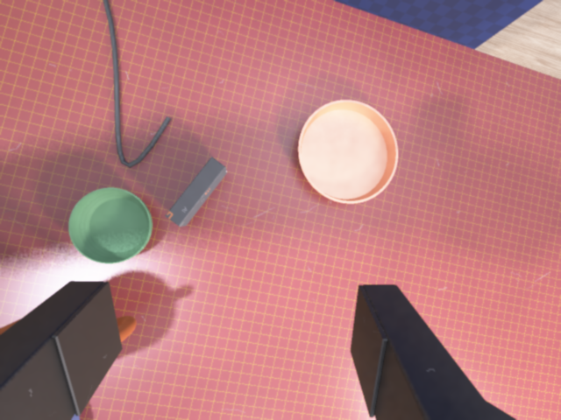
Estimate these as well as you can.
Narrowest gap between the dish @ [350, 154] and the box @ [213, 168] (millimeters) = 70 mm
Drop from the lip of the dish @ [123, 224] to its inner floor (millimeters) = 18 mm
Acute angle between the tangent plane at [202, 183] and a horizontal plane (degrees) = 0 degrees
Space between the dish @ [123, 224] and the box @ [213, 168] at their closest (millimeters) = 15 mm
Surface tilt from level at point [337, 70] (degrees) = 0 degrees
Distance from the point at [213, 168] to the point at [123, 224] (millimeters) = 101 mm
